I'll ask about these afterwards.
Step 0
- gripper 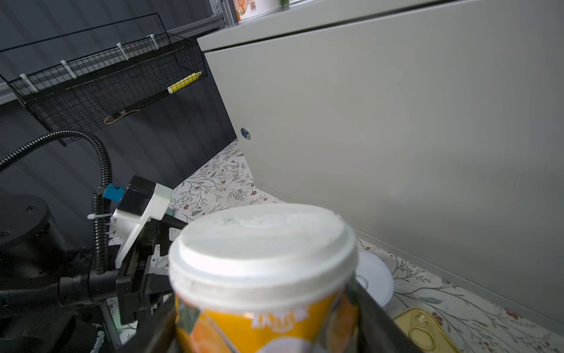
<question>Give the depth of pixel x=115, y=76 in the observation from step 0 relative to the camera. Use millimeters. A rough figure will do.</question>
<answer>Close to 524mm.</answer>
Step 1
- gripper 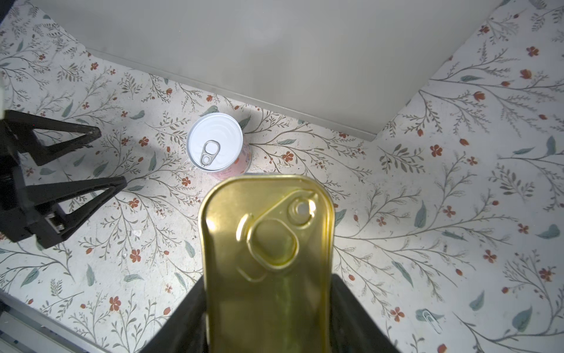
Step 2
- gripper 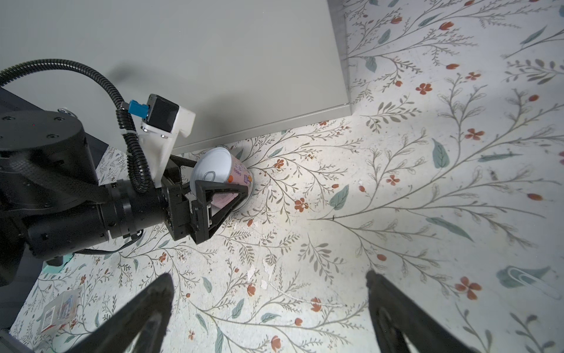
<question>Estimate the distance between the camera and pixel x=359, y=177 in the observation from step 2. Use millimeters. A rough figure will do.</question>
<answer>It's about 240mm away.</answer>
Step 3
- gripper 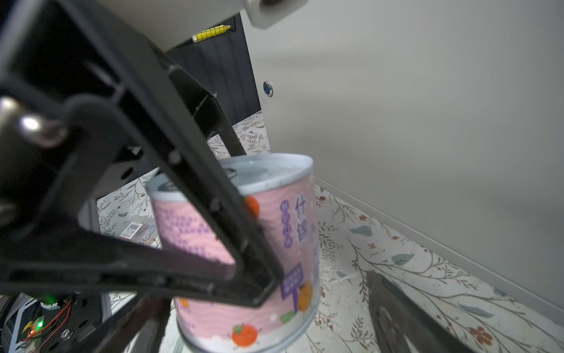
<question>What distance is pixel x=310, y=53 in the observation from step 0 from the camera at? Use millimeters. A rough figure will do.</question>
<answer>234mm.</answer>
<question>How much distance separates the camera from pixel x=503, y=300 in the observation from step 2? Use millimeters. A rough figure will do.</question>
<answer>149mm from the camera.</answer>
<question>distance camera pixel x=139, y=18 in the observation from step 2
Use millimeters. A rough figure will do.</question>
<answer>Looks like 208mm.</answer>
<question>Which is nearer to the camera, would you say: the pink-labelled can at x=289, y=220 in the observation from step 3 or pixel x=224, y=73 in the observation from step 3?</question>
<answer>The nearer one is the pink-labelled can at x=289, y=220 in the observation from step 3.</answer>
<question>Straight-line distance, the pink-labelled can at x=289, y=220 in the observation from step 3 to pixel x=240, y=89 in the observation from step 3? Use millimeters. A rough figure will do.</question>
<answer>That's roughly 765mm.</answer>
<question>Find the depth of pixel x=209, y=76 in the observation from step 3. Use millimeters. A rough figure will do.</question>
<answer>Depth: 666mm.</answer>
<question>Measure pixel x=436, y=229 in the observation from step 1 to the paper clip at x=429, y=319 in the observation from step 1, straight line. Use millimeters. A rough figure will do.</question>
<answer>Roughly 101mm in a straight line.</answer>
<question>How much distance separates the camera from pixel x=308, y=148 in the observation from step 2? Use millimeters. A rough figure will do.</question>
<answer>About 295mm from the camera.</answer>
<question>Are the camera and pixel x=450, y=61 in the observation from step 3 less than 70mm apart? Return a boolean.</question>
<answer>False</answer>
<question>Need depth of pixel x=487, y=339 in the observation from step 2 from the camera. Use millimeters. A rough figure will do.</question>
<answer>Maybe 145mm.</answer>
